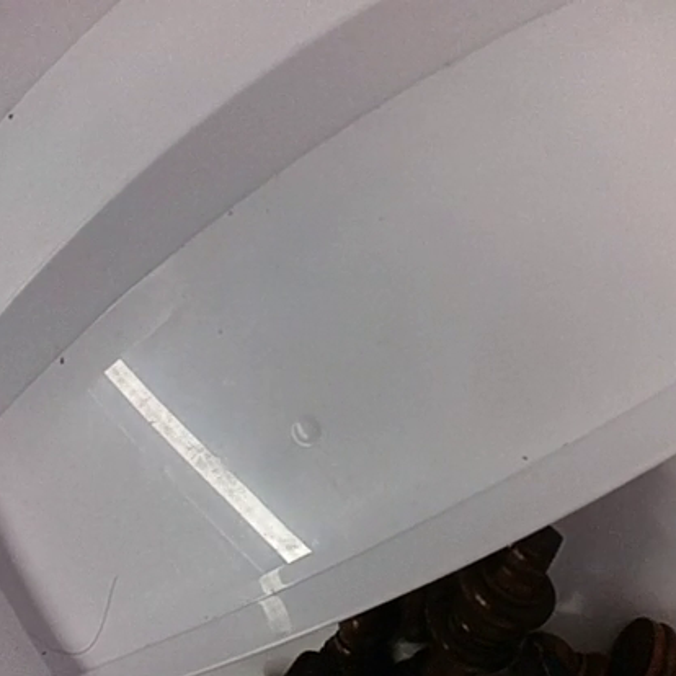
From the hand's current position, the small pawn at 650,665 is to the right.
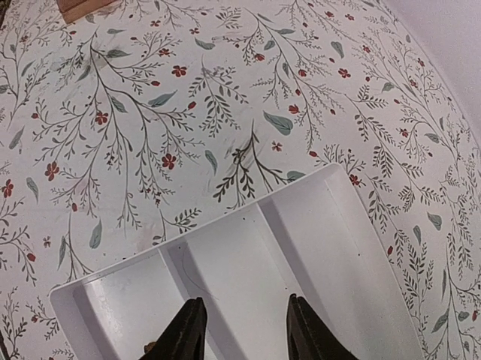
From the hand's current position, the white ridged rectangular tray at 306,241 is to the right.
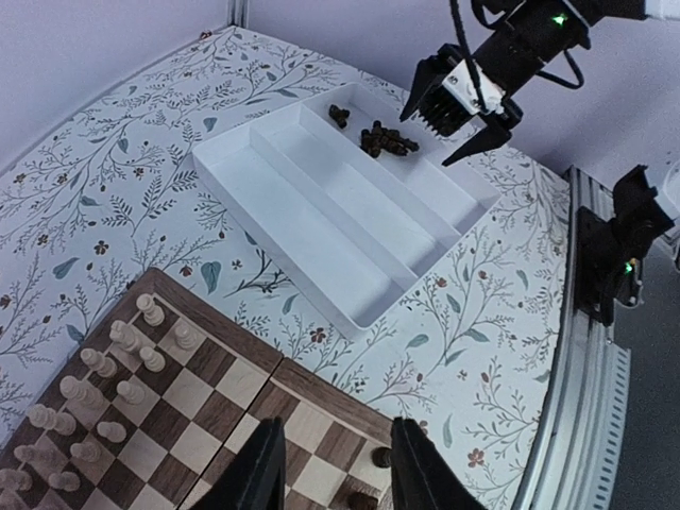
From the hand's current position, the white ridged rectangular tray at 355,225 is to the right.
